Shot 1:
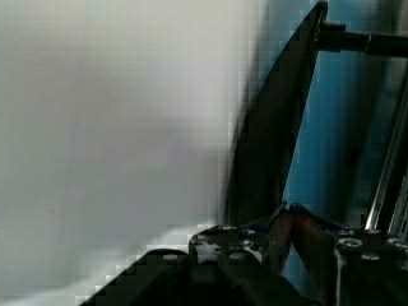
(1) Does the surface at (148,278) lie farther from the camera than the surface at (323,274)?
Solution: no
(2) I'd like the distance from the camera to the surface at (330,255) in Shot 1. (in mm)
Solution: 126 millimeters
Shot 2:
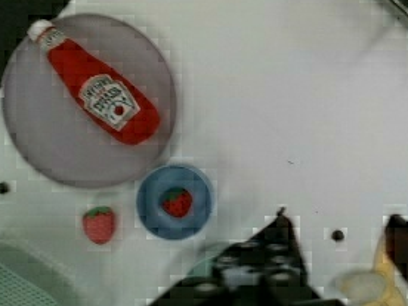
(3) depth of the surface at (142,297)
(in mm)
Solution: 585 millimeters
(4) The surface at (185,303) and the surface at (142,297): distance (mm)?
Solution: 504 millimeters
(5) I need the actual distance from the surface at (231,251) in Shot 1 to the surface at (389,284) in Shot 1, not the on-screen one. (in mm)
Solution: 45 millimeters
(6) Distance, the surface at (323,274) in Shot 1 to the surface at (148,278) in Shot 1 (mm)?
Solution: 66 millimeters
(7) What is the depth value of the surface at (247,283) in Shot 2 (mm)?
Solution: 112 millimeters
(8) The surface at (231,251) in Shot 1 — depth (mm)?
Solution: 120 millimeters
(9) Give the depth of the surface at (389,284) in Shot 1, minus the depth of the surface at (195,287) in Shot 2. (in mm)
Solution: -23 millimeters
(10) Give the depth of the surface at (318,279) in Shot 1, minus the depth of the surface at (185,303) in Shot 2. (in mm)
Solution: 35 millimeters
